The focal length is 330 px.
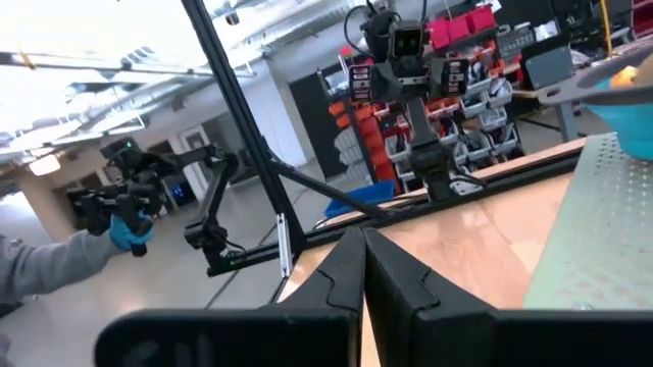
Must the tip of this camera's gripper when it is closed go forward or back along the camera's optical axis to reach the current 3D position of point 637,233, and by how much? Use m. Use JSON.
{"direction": "forward", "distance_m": 0.098}

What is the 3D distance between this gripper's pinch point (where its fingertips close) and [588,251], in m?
0.188

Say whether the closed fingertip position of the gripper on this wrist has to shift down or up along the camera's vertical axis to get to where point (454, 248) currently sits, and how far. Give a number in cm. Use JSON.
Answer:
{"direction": "down", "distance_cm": 9.0}

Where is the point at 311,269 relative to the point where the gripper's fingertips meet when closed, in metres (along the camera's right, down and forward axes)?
(-0.045, 0.159, 0.584)

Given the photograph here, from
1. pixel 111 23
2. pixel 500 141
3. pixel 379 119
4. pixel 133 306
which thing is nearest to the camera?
pixel 500 141

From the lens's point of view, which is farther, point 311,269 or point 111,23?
point 111,23

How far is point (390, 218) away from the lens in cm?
75.3

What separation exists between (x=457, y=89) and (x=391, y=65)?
0.365 ft

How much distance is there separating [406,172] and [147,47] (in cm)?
423.6

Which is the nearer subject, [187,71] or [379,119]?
[379,119]

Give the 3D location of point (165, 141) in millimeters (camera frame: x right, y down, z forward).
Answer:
(-2680, -729, 5412)

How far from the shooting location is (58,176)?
16.420 ft

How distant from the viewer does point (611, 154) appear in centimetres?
32.0

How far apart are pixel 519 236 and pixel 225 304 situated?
2.550m

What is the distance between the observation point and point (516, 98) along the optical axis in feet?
7.007

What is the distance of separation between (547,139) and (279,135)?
362.2 centimetres

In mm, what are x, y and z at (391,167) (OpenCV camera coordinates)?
(520, -144, 2705)

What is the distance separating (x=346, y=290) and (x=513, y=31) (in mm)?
4879

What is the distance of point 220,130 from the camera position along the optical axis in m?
5.415

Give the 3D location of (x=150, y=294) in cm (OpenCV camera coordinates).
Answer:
(-191.5, 117.5, 352.3)

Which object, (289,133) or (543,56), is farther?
(289,133)

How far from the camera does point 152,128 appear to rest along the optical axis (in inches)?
211.22

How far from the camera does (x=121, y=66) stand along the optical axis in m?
4.458

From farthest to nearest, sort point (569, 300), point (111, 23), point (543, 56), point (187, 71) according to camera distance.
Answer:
point (187, 71), point (111, 23), point (543, 56), point (569, 300)

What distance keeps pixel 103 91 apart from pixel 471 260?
5.459 m

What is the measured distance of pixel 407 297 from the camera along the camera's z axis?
62 mm

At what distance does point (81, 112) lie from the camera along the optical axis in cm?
458.5
